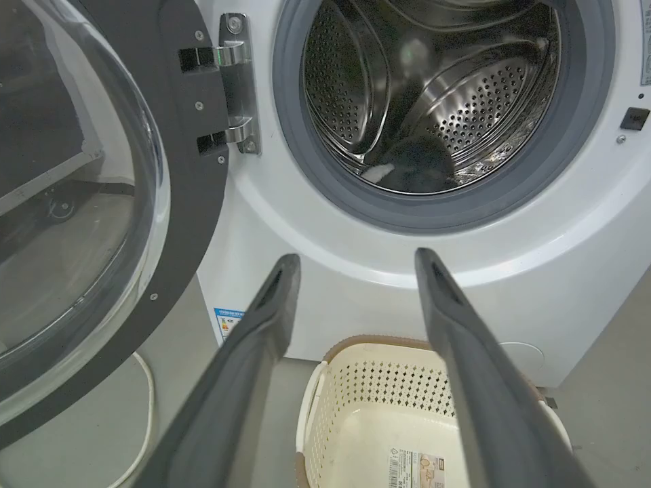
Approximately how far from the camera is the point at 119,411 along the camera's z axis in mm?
586

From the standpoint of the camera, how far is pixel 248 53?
0.384 meters

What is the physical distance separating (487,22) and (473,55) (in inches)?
2.37

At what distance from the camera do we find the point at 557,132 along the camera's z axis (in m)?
0.374

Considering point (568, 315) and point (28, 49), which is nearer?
point (28, 49)

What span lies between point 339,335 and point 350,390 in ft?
0.303

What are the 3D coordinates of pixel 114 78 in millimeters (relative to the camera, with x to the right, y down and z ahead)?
(-172, -135, 289)

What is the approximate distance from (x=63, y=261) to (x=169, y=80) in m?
0.195

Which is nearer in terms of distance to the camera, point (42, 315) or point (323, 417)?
point (42, 315)

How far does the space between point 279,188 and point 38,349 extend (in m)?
0.305

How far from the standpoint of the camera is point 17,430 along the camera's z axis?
0.951 ft

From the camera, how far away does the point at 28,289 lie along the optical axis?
1.053ft

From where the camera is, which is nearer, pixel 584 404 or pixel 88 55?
pixel 88 55

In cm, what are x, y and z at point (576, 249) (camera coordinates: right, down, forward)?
(33.3, 0.6, 41.3)

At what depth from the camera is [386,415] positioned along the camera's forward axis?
55.9 centimetres

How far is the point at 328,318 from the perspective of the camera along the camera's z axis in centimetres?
55.8

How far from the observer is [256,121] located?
16.67 inches
